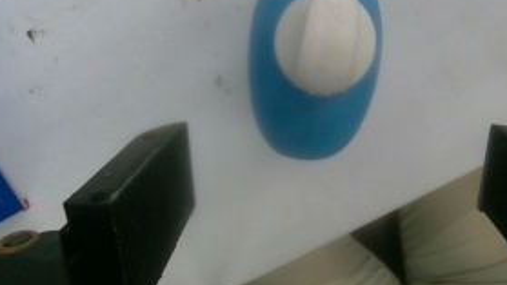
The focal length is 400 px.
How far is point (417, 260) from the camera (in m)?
0.523
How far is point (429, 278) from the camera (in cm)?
51.3
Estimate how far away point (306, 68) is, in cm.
12.5
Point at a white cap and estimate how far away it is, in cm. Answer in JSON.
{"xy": [326, 29], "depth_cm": 12.0}
